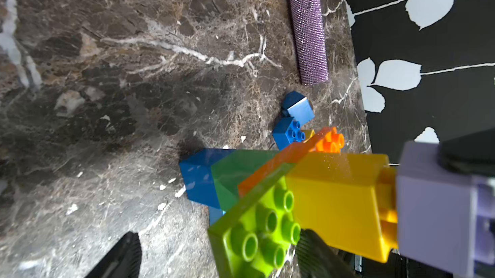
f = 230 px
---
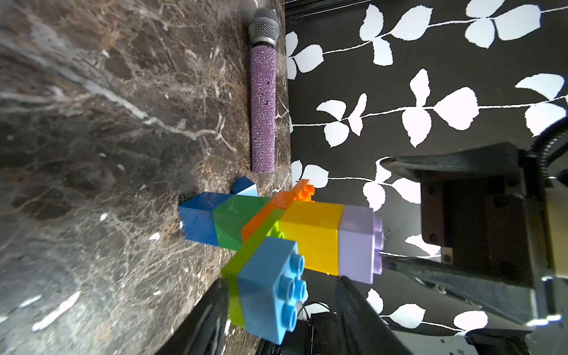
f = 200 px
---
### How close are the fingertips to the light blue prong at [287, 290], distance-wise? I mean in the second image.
10 millimeters.

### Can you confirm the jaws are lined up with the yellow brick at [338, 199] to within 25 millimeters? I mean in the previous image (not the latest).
No.

